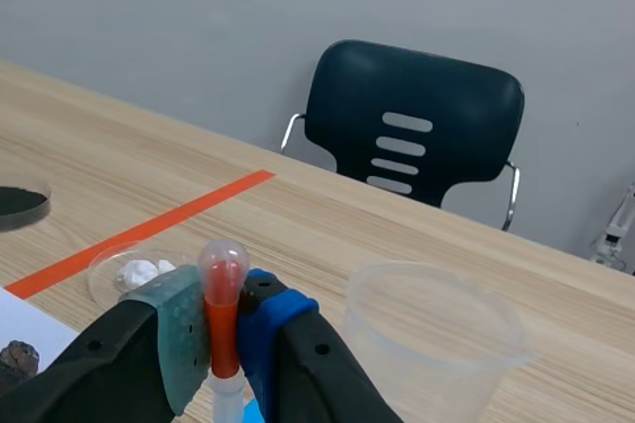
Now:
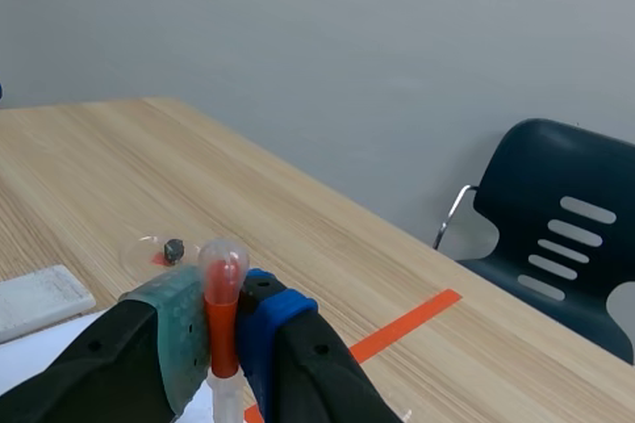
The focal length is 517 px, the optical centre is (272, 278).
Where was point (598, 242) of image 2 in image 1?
[422, 151]
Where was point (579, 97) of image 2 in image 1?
[380, 16]
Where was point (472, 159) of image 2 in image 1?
[297, 91]
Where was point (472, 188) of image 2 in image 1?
[301, 116]
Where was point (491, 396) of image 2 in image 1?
[302, 243]
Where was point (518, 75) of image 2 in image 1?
[322, 0]
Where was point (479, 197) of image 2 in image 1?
[308, 124]
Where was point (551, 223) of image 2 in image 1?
[379, 141]
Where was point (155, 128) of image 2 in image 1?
out of view
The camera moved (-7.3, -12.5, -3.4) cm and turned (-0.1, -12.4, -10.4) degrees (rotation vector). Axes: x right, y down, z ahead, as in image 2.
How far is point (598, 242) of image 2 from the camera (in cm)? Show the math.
Match in image 1: (422, 151)
Lens distortion: small
Corrected for the turn = (422, 151) rotated by (0.1, 12.4, 10.4) degrees = (577, 180)
Shift in y = 180 - 242 = -62 px
Pixels from centre = 180 - 278 = -98 px
Depth = (focal length * move down - pixels from centre * move ahead) / shift = (517 * (-12.5) - (-98) * (-3.4)) / (-62) = (-6462.5 - 333.2) / (-62) = -6795.7 / (-62) = 109.6 cm
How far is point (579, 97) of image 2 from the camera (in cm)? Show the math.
Match in image 1: (380, 16)
Lens distortion: small
Corrected for the turn = (380, 16) rotated by (0.1, 12.4, 10.4) degrees = (555, 29)
Shift in y = 29 - 97 = -68 px
Pixels from centre = 29 - 278 = -249 px
Depth = (focal length * move down - pixels from centre * move ahead) / shift = (517 * (-12.5) - (-249) * (-3.4)) / (-68) = (-6462.5 - 846.6) / (-68) = -7309.1 / (-68) = 107.5 cm
